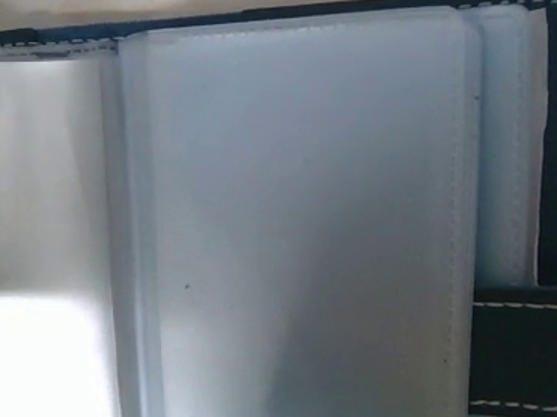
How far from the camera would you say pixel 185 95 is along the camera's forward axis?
10.1 centimetres

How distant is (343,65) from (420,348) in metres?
0.045

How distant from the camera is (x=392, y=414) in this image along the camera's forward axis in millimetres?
94

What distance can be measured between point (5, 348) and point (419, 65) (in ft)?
0.323

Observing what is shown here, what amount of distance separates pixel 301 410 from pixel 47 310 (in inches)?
2.16

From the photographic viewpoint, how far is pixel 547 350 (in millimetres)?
86

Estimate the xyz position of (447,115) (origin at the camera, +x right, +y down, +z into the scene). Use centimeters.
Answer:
(2.5, -1.4, 8.7)

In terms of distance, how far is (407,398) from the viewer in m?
0.093

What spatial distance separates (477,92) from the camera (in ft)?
0.284

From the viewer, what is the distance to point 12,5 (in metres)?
0.126

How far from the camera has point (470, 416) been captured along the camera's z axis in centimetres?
9.3

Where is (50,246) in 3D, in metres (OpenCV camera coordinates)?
(-0.044, 0.007, 0.115)

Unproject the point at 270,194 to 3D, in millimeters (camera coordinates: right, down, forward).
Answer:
(-1, -2, 97)

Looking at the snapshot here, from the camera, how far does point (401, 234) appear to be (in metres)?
0.090

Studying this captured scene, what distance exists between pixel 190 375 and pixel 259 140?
44 millimetres

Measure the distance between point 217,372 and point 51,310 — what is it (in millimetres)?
38

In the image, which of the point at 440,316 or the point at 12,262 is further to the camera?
the point at 12,262

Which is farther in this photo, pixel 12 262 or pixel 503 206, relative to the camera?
pixel 12 262

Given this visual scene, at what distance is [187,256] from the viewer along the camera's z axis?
0.104 m

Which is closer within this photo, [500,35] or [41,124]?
[500,35]

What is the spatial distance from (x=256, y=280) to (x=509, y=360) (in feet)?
0.136
